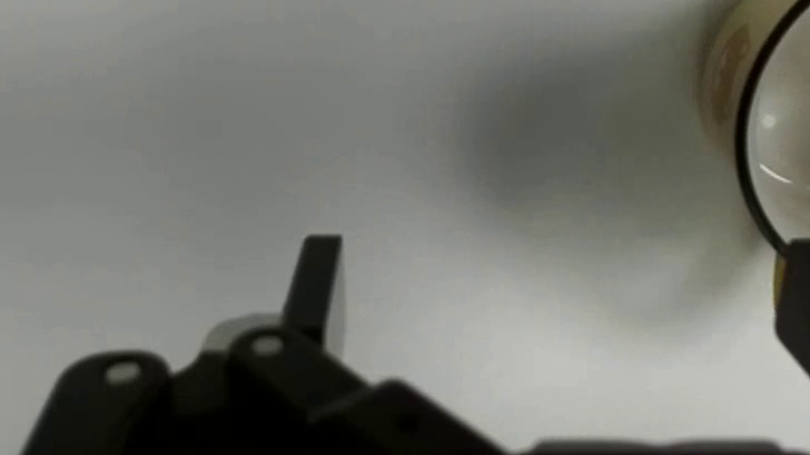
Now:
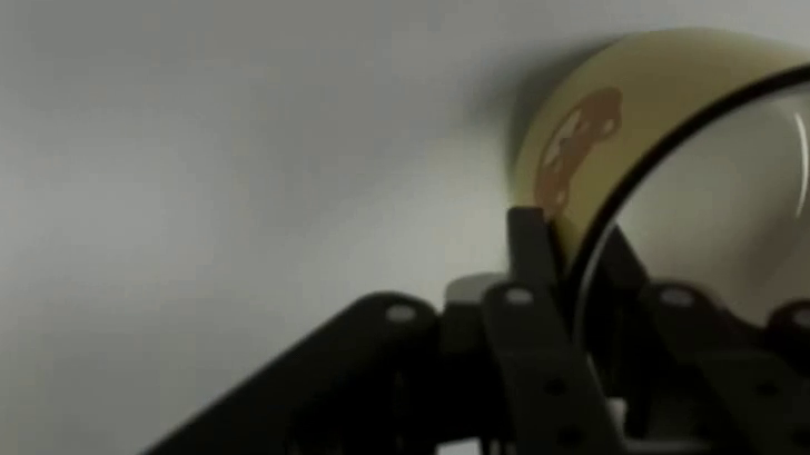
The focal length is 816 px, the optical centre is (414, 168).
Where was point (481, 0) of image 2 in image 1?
[404, 236]
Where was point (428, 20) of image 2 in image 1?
[371, 248]
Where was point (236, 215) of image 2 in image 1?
hidden
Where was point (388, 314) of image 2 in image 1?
on the gripper
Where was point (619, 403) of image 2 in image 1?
on the gripper
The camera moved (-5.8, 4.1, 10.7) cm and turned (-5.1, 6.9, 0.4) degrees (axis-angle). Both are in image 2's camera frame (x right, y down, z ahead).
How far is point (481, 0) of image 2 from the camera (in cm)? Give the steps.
Match in image 1: (404, 236)
Lens distortion: small
With the camera's turn undone = (404, 236) rotated by (5.1, -6.9, -0.4) degrees = (305, 164)
Shift in x = 305 - 481 = -176 px
Pixels from centre = 305 - 414 = -109 px
Depth = (focal length * move right - pixels from centre * move ahead) / shift = (816 * (-5.8) - (-109) * 10.7) / (-176) = (-4732.8 - (-1166.3)) / (-176) = -3566.5 / (-176) = 20.3 cm
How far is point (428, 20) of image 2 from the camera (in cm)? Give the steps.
Match in image 1: (371, 248)
Lens distortion: small
With the camera's turn undone = (371, 248) rotated by (5.1, -6.9, -0.4) degrees = (272, 176)
Shift in x = 272 - 428 = -156 px
Pixels from centre = 272 - 414 = -142 px
Depth = (focal length * move right - pixels from centre * move ahead) / shift = (816 * (-5.8) - (-142) * 10.7) / (-156) = (-4732.8 - (-1519.4)) / (-156) = -3213.4 / (-156) = 20.6 cm
